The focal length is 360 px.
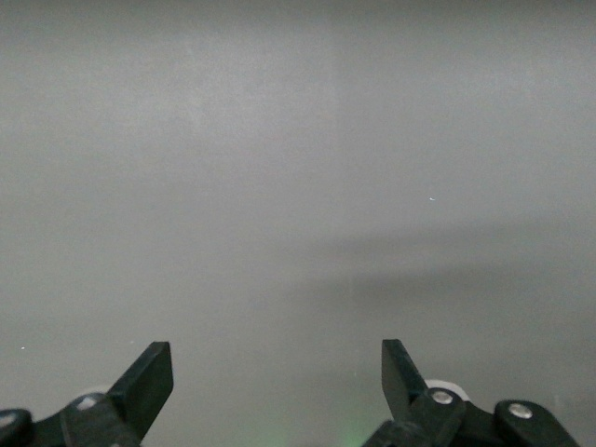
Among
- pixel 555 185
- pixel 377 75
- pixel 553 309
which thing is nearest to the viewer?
pixel 377 75

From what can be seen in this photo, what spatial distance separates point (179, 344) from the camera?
0.612 meters

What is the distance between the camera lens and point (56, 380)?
625 millimetres

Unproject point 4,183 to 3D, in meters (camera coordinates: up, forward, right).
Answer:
(0.068, 0.555, -0.460)

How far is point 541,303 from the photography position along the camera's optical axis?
60.1 centimetres

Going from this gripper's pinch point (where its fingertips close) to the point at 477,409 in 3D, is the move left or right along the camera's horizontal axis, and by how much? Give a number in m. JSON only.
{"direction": "right", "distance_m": 0.063}

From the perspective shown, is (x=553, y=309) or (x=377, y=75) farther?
(x=553, y=309)

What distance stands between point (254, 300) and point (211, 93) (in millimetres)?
329

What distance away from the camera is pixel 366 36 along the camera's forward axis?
0.516 meters

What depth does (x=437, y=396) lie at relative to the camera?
105 mm

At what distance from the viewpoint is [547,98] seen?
0.535 metres

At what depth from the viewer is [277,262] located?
0.583 metres

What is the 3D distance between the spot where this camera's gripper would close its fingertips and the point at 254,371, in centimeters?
50.0

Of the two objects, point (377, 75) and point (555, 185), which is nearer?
point (377, 75)

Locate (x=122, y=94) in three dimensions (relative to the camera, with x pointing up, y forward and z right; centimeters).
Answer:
(19.7, 53.0, -26.4)

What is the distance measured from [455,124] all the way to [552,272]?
0.297 meters

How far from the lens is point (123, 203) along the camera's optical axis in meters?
0.563

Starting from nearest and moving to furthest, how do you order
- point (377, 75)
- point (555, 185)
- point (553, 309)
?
1. point (377, 75)
2. point (555, 185)
3. point (553, 309)

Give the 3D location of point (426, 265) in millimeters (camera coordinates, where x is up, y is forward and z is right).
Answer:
(-62, 587, 204)

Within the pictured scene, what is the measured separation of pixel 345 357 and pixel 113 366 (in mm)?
403

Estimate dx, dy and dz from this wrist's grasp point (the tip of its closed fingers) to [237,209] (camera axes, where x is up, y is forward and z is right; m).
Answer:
(0.091, 0.401, -0.090)

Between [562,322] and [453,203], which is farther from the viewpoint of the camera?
[562,322]

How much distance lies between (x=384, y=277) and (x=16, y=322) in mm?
620

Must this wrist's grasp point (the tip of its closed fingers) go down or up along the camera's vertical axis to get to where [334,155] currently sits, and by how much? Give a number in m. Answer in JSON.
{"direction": "up", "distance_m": 0.173}

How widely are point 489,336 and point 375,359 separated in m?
0.198

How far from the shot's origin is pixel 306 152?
54.9 centimetres

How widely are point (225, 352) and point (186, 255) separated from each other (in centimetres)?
18.1
